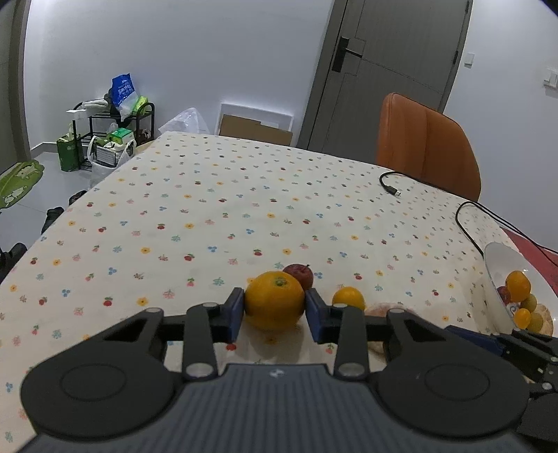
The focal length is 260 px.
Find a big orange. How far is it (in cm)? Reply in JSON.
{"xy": [274, 300], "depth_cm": 13.5}
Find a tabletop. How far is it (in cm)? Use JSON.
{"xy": [209, 209], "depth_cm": 25.1}
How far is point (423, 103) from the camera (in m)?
1.341
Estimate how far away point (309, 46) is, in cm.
122.4
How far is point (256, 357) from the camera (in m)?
0.144
